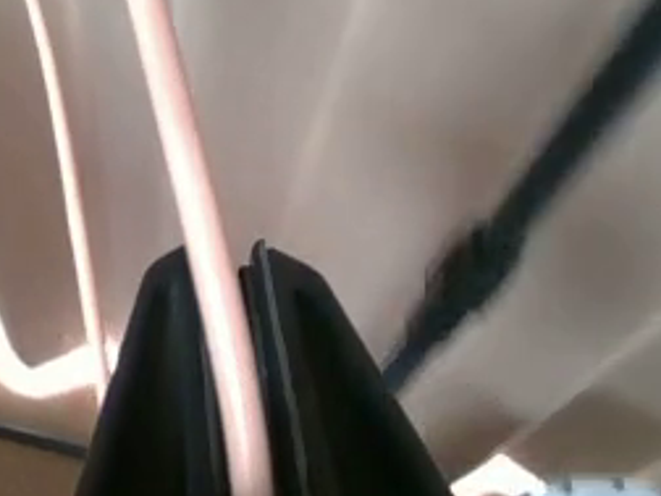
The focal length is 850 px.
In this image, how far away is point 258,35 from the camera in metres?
0.56

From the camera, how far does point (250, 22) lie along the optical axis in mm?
552

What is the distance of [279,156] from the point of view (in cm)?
66.5

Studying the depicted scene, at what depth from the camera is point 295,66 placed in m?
0.58

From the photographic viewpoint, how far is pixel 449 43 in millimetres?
551

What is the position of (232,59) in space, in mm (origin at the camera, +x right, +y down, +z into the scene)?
(-67, -126, 578)

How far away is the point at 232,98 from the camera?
61.0 centimetres

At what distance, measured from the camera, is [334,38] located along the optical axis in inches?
21.82

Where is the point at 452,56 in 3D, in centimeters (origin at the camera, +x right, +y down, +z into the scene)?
(7.2, -11.7, 55.9)

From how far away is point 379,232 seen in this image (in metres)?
0.73

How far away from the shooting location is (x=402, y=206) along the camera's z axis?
691mm
